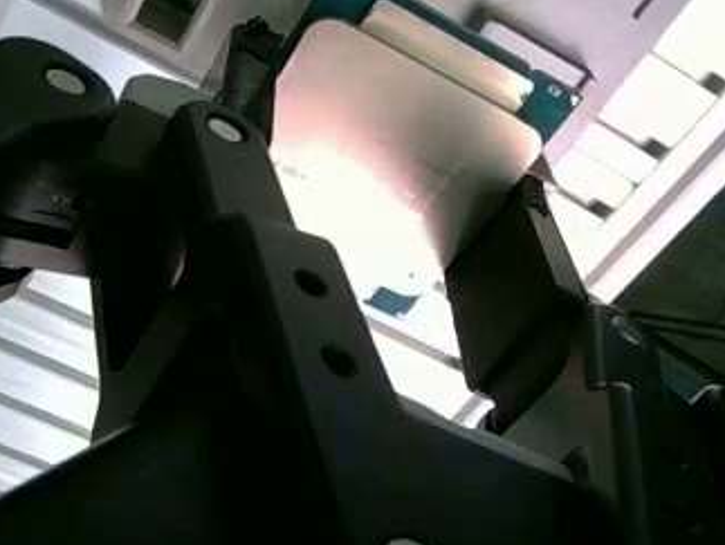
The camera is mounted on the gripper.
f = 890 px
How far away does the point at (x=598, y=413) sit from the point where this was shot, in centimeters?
10.7
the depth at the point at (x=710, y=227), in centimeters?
146.8
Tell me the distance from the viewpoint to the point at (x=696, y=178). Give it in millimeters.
442
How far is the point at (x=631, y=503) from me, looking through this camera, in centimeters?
8.9
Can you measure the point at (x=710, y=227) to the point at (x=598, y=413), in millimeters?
1464
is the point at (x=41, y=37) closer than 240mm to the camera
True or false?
false
